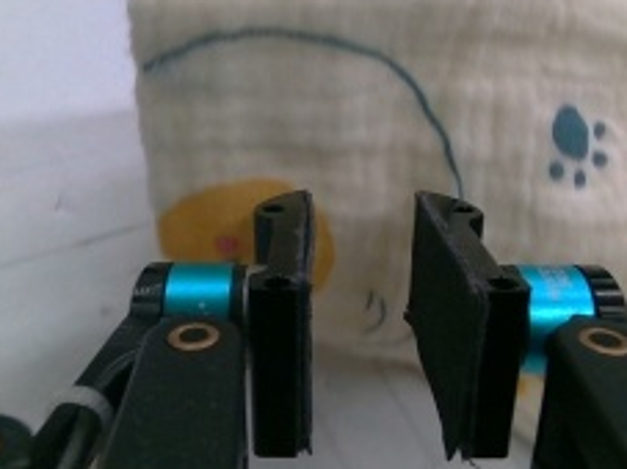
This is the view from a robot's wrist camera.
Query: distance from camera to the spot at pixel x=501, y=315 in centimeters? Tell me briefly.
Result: Depth: 7.4 centimetres.
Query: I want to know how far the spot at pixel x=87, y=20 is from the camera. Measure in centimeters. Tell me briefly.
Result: 18.1 centimetres or so.
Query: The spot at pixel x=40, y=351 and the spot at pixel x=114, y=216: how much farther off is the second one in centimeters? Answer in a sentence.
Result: It's 2.3 centimetres farther away.
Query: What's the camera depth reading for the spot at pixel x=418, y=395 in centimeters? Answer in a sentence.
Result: The depth is 14.5 centimetres.
